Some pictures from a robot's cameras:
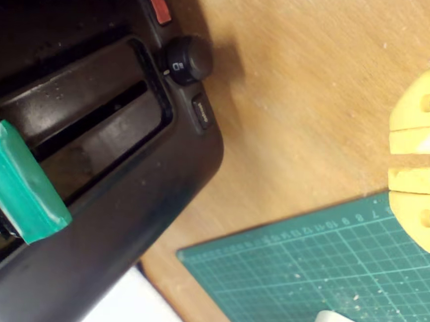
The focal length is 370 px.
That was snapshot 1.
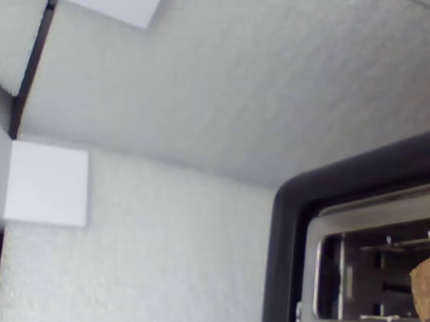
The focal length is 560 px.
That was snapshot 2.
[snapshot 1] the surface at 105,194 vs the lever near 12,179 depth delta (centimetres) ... 7.0
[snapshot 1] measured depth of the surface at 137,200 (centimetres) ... 25.3
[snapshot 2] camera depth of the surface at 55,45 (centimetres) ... 43.3
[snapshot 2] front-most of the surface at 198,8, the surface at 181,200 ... surface at 198,8
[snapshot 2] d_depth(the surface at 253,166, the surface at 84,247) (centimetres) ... 11.8
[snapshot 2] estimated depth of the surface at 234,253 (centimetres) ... 52.6
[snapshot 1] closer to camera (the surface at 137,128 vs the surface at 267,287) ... surface at 137,128
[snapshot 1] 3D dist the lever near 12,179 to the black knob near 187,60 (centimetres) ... 15.7
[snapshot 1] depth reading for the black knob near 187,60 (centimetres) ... 27.3
